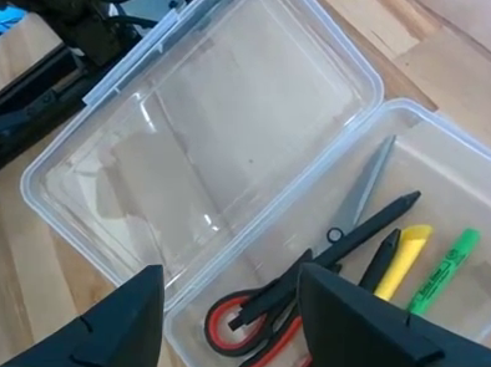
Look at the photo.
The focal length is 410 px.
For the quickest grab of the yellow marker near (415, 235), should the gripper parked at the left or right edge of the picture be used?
Right.
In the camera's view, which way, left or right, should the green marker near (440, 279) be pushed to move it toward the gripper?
Left.
